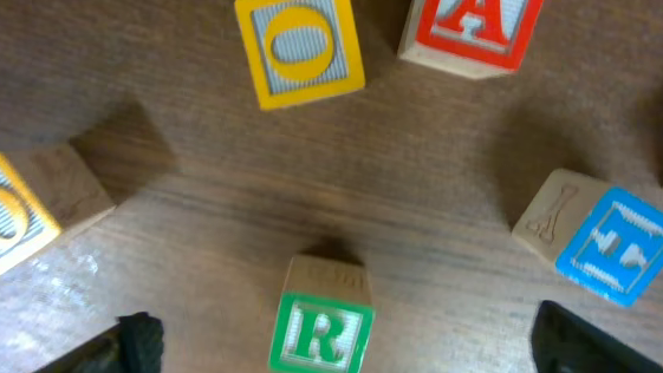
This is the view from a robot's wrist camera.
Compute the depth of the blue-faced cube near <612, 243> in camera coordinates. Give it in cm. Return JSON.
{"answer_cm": 11.4}
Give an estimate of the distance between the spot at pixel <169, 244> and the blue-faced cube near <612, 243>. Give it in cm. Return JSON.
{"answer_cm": 15.3}
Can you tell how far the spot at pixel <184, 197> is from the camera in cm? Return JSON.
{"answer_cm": 14.5}
